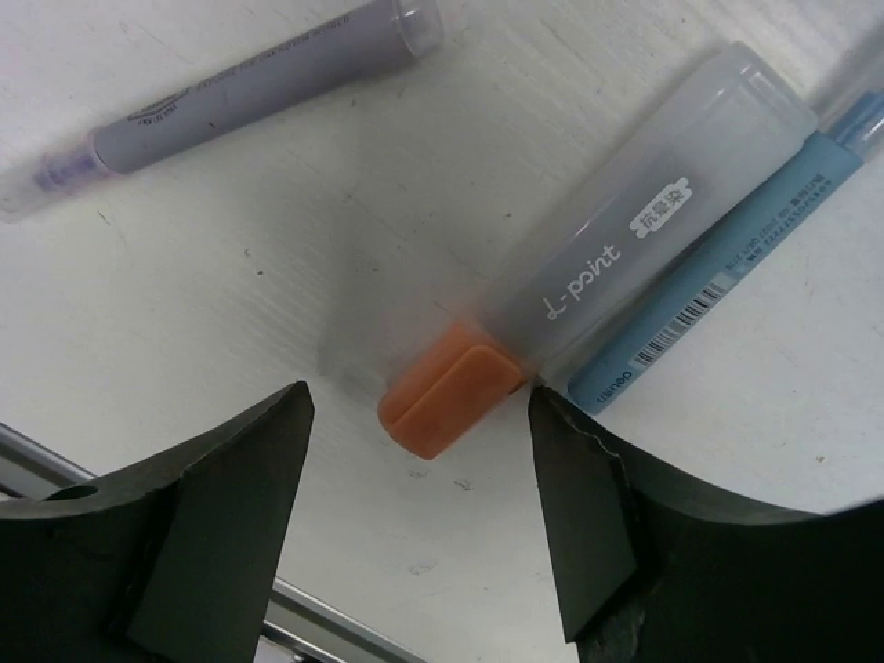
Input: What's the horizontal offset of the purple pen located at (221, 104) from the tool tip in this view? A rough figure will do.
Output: 0.04 m to the left
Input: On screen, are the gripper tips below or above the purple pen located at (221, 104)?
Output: below
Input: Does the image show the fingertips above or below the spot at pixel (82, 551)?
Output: above
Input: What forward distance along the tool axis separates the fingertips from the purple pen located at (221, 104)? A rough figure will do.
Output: 0.03 m
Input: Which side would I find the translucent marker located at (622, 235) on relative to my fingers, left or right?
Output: right
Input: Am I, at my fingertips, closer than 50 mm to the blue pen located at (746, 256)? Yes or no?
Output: no
